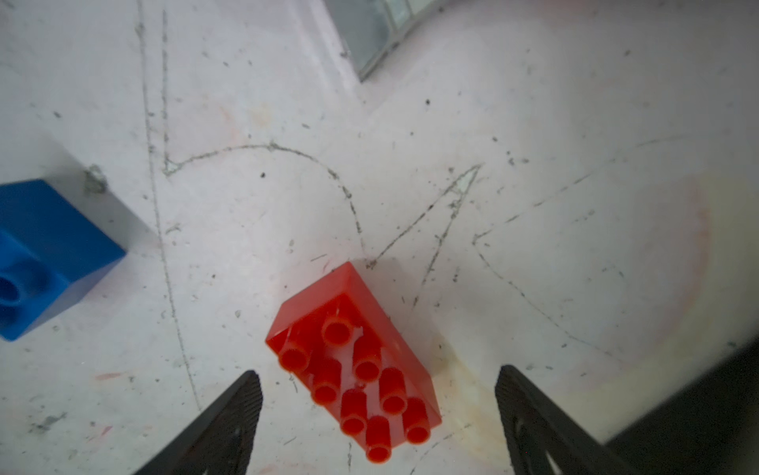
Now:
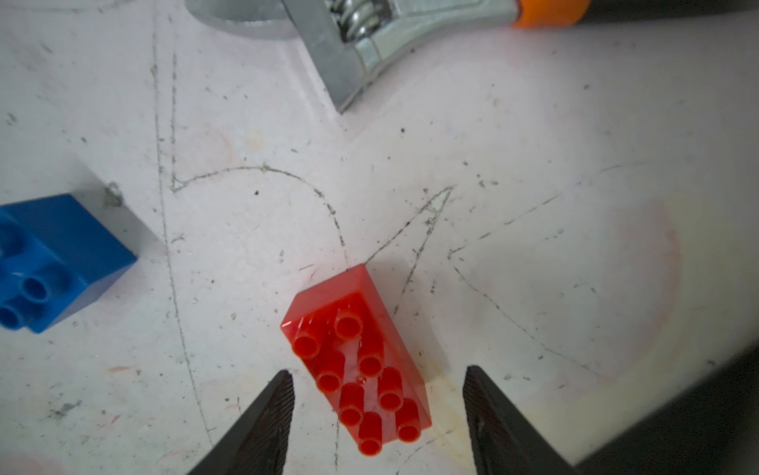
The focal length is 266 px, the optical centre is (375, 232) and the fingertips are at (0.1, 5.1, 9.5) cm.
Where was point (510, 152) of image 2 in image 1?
[543, 126]
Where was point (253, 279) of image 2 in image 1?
[260, 272]
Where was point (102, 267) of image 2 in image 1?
[85, 263]
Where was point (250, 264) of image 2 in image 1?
[256, 256]
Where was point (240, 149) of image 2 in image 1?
[243, 124]
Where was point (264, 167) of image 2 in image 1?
[271, 146]
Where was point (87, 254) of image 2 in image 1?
[67, 248]
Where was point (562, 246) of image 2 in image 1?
[591, 229]
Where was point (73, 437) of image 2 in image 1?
[58, 452]
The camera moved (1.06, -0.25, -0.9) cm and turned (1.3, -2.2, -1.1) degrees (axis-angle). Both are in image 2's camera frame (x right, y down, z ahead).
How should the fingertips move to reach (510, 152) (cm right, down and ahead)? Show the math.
In image 1: (543, 126)
Lens distortion: small
Without the rotation = (543, 126) rotated by (-1.3, 2.2, 1.1) degrees = (558, 134)
Parallax in x = 558 − 510 = 48 px
Pixels from centre = 558 − 375 = 183 px
Depth = (focal length × move right − pixels from centre × move ahead) ÷ parallax = (266 × 1.06 − 183 × (-0.9)) ÷ 48 = (281.96 − (-164.7)) ÷ 48 = 446.66 ÷ 48 = 9.3 cm
Right of the camera ≈ 4.7 cm
Down from the camera ≈ -2.6 cm
From the fingertips = (right, down, depth) − fingertips = (4.7, -2.6, 9.3) − (0.1, 5.1, 9.5) = (4.6, -7.7, -0.2) cm
Between the fingers? no
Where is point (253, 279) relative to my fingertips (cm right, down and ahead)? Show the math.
In image 1: (260, 272)
Lens distortion: small
Without the rotation = (260, 272) rotated by (-1.3, 2.2, 1.1) degrees = (271, 275)
Parallax in x = 271 − 253 = 18 px
Pixels from centre = 271 − 375 = -104 px
Depth = (focal length × move right − pixels from centre × move ahead) ÷ parallax = (266 × 1.06 − (-104) × (-0.9)) ÷ 18 = (281.96 − 93.6) ÷ 18 = 188.36 ÷ 18 = 10.5 cm
Right of the camera = (x − centre x) × depth ÷ focal length = (253 − 375) × 10.5 ÷ 266 = -4.8 cm
Down from the camera = (y − centre y) × depth ÷ focal length = (279 − 232) × 10.5 ÷ 266 = 1.9 cm
From the fingertips = (right, down, depth) − fingertips = (-4.8, 1.9, 10.5) − (0.1, 5.1, 9.5) = (-4.9, -3.2, 1.0) cm
Between the fingers? no
